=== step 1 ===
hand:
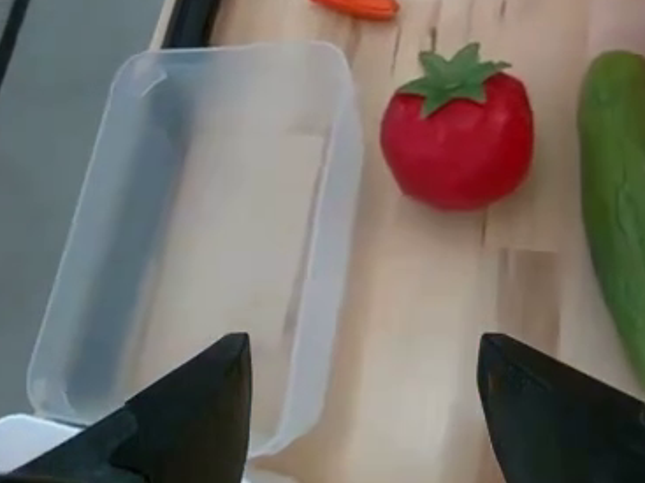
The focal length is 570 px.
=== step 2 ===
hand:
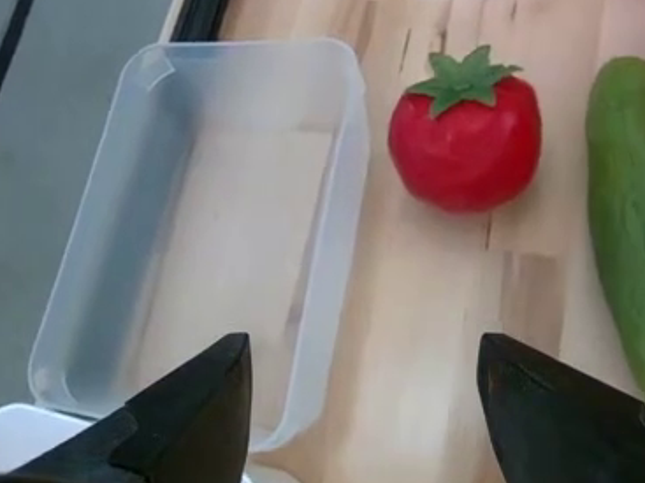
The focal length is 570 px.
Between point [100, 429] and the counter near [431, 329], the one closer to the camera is point [100, 429].
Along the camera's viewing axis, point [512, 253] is 0.275 m out.
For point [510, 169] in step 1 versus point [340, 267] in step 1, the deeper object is point [340, 267] in step 1.
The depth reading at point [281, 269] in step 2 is 0.306 m.
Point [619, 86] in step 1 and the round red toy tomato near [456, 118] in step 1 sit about 0.076 m from each other.
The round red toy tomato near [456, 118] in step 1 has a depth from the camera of 0.236 m.
